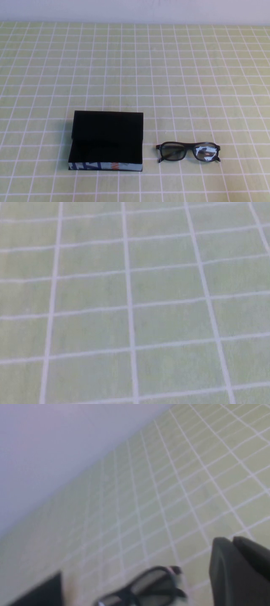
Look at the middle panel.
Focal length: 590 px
depth to the spot at pixel (17, 221) - 455 mm
depth reading for the spot at pixel (267, 265) - 378 mm
the spot at pixel (112, 401) distance from viewpoint - 296 mm
